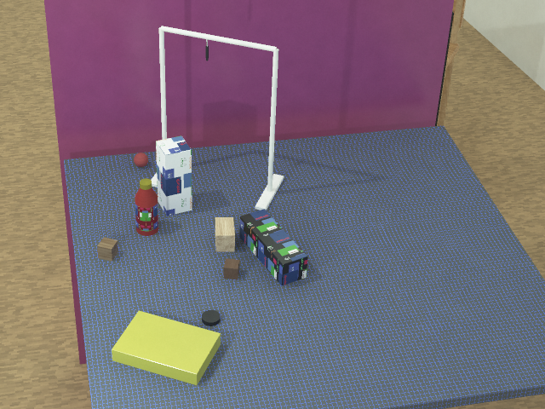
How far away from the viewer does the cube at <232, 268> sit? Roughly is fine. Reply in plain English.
The depth is 2.5 metres.
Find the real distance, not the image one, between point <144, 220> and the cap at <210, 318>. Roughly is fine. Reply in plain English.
I get 0.4 metres.
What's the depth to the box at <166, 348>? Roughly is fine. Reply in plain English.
It's about 2.3 metres away.
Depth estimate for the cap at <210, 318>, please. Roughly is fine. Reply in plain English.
Maybe 2.4 metres.
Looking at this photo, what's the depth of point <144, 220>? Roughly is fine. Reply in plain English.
Approximately 2.6 metres.
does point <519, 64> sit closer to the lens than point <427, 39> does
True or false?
False
